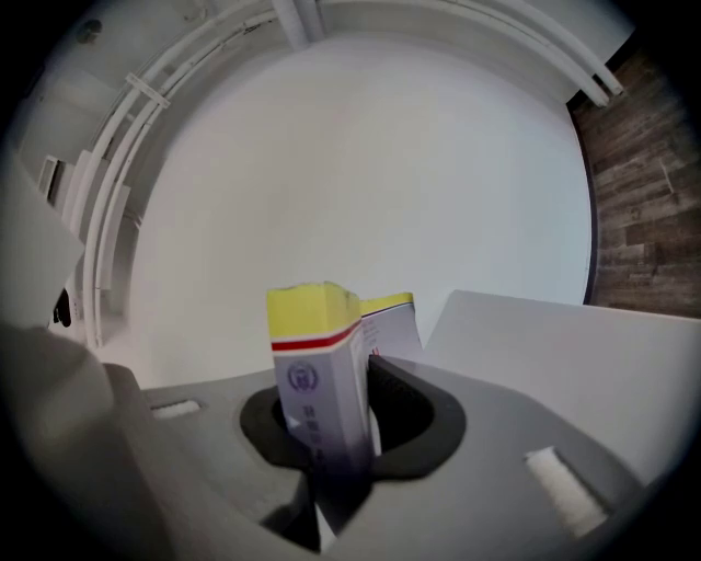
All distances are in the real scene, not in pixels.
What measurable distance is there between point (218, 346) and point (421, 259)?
0.87m

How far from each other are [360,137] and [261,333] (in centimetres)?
80.4

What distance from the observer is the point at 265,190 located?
0.54 meters

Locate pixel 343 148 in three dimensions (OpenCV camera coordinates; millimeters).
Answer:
(-33, -457, 503)

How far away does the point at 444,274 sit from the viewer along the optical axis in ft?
1.51

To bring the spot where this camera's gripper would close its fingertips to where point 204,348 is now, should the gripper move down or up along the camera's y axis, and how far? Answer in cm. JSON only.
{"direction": "down", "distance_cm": 28.6}

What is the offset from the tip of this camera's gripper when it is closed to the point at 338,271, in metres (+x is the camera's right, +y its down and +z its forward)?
(-0.035, -0.070, 0.400)

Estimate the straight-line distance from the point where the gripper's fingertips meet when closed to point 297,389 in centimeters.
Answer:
4.7

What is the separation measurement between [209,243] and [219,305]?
265 millimetres

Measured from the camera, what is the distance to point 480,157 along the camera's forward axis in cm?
42.8

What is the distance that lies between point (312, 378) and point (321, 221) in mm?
507

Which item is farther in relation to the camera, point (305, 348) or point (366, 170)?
point (366, 170)

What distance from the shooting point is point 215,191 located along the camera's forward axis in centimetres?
57.6

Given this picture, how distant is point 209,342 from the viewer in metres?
0.58

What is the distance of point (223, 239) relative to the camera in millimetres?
562

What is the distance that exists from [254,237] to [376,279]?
0.46 metres

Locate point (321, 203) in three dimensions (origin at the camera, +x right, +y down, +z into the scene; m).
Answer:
(-0.103, -0.242, 0.513)

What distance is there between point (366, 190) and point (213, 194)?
69.4cm

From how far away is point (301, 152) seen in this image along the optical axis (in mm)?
525

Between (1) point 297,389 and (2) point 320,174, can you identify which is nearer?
(1) point 297,389

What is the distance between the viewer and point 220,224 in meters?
0.56

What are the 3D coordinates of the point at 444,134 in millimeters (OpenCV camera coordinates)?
(332, -519, 446)

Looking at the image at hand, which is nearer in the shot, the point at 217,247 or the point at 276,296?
the point at 276,296

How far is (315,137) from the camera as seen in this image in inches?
20.47

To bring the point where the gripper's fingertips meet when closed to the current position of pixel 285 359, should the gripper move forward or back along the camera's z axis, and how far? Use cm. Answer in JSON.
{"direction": "back", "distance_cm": 4.3}
